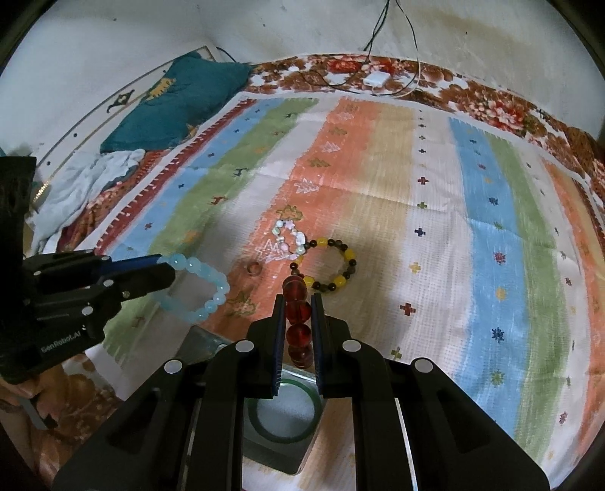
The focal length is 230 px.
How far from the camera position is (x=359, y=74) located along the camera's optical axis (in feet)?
2.216

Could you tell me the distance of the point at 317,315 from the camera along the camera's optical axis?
0.101m

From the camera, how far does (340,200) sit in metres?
0.353

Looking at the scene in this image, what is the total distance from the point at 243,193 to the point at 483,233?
40.4 centimetres

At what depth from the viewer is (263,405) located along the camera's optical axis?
0.201m

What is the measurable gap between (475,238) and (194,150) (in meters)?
0.649

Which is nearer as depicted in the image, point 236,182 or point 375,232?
point 375,232

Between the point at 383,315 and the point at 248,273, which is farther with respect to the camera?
the point at 248,273

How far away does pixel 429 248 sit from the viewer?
0.281 metres

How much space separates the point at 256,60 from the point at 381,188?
1.058m

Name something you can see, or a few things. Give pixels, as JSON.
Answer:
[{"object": "compartment box", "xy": [280, 453]}, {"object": "red bead bracelet", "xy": [299, 312]}, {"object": "small ring", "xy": [254, 268]}, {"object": "yellow-and-brown bracelet", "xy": [329, 268]}, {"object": "white shell bracelet", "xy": [289, 238]}]

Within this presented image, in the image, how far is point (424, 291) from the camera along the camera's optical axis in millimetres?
252

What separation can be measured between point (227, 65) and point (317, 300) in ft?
3.480

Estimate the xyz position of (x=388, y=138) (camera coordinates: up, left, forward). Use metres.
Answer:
(0.239, -0.191, 0.443)

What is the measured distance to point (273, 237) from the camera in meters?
0.328

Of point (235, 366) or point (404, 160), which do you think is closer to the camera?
point (235, 366)

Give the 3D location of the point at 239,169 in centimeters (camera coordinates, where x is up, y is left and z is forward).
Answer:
(15.5, 12.3, 43.7)

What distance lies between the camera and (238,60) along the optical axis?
896mm
